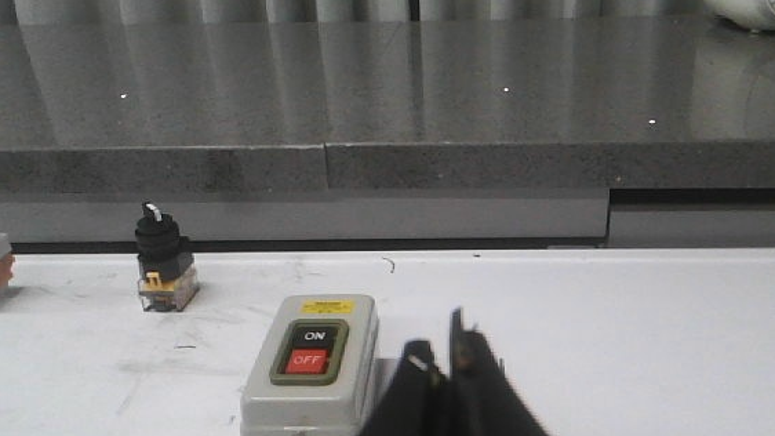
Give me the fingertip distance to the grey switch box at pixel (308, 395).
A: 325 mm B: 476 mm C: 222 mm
C
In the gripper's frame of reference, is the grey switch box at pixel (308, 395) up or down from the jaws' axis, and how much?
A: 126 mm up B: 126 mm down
B
